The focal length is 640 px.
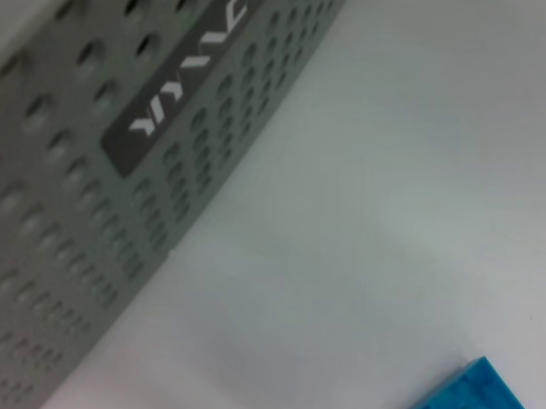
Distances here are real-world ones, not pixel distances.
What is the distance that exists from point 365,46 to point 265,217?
77mm

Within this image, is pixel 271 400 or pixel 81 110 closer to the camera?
pixel 81 110

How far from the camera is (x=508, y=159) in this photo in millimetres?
230

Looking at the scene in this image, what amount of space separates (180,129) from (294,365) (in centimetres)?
9.9

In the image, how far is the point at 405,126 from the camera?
23.1 cm

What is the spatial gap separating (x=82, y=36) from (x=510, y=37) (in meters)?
0.20

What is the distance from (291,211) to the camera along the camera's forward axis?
0.716 ft

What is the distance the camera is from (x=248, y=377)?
20.1 centimetres

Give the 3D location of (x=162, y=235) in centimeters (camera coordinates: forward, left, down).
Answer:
(17.4, 3.0, 0.8)

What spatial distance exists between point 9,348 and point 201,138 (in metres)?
0.06

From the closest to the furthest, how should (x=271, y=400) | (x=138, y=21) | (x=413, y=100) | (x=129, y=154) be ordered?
(x=138, y=21), (x=129, y=154), (x=271, y=400), (x=413, y=100)

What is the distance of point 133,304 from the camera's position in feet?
0.67

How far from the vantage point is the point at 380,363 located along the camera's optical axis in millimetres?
205

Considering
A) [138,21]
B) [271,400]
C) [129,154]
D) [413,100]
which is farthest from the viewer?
[413,100]

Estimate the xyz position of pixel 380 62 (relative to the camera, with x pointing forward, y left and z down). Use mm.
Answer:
(238, -40, -53)

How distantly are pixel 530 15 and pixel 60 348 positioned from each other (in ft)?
0.68

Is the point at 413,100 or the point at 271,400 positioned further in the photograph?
the point at 413,100

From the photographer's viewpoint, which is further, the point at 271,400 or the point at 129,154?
the point at 271,400

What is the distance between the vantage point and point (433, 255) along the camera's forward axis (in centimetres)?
21.7

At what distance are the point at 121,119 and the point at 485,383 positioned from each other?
145 millimetres

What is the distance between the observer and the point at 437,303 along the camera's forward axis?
212mm

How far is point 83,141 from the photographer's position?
3.98 inches

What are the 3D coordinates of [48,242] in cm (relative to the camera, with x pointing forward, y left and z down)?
(11.3, 3.9, 0.7)
